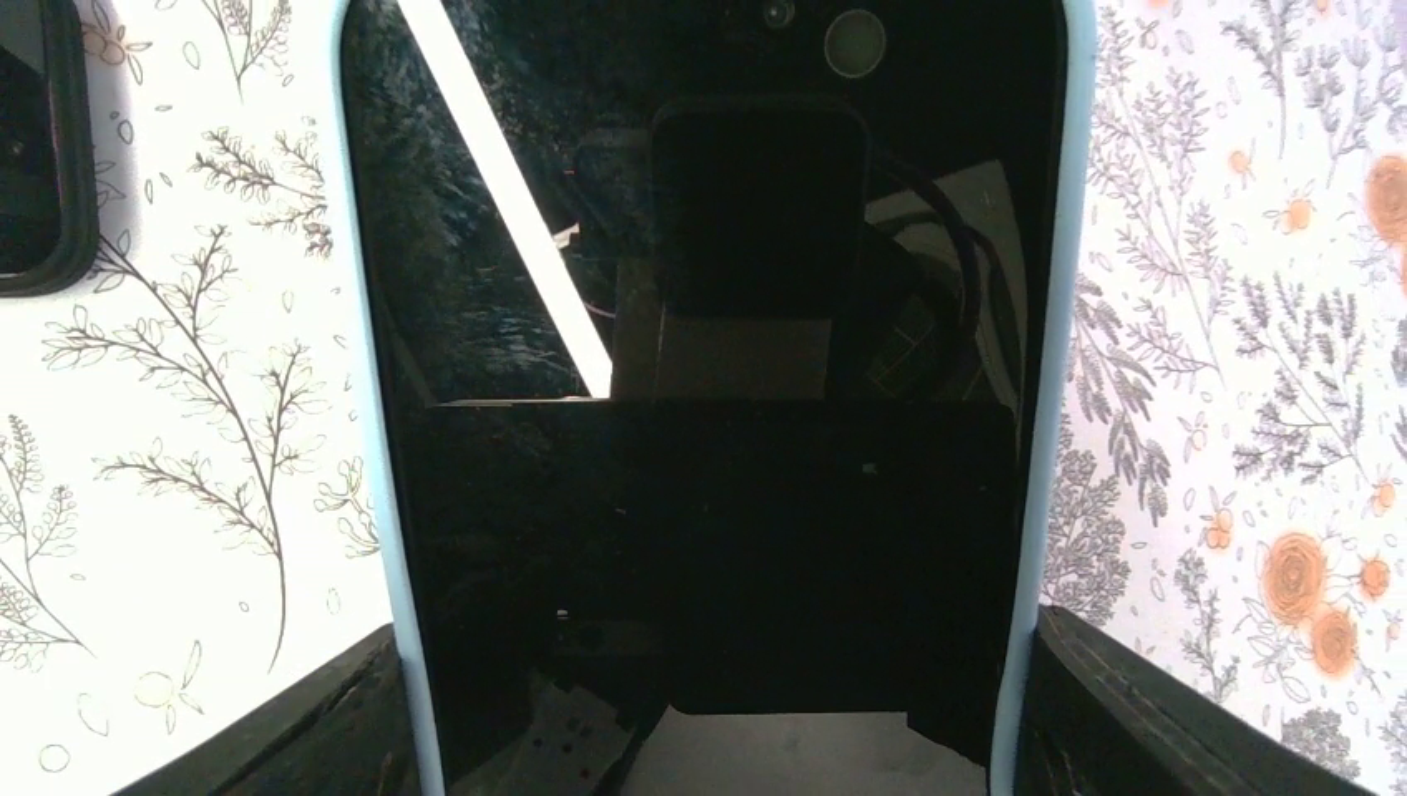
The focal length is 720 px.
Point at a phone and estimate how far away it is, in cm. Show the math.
Pixel: (759, 158)
Edges: (759, 97), (759, 317)
Size in the image = 317 − 97 = 220 px
True size ≈ 2.0 cm
Depth = focal length × true size / size in the image = 720 × 2.0 / 220 = 6.5 cm
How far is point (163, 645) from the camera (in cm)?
16.8
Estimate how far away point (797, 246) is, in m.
0.069
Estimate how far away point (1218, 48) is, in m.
0.285
